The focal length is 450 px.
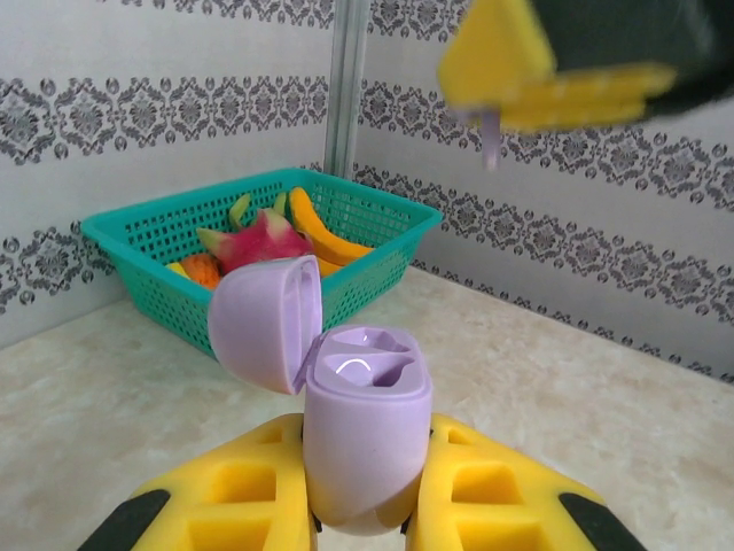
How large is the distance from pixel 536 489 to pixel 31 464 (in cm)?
38.8

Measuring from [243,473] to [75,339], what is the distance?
468mm

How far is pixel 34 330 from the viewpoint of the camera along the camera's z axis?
1.484ft

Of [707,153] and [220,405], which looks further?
[707,153]

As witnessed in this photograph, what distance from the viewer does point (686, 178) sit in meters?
0.53

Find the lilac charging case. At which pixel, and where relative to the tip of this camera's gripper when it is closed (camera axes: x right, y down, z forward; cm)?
[365,419], offset (0.0, -1.5, -3.1)

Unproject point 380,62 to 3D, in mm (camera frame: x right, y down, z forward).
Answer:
(32, -330, 684)

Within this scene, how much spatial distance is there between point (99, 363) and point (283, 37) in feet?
1.51

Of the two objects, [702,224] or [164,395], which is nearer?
[164,395]

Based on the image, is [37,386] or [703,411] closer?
[37,386]

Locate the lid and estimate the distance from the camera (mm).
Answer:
(264, 325), 75 mm

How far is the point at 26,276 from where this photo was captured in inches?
16.90

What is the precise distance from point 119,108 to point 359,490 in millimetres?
497

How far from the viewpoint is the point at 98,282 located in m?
0.49

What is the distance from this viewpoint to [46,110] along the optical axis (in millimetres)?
397

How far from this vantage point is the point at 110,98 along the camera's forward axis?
0.44 metres

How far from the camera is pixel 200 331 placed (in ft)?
1.40

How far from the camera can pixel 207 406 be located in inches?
15.53

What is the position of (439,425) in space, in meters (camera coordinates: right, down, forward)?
(0.015, 0.026, 0.081)
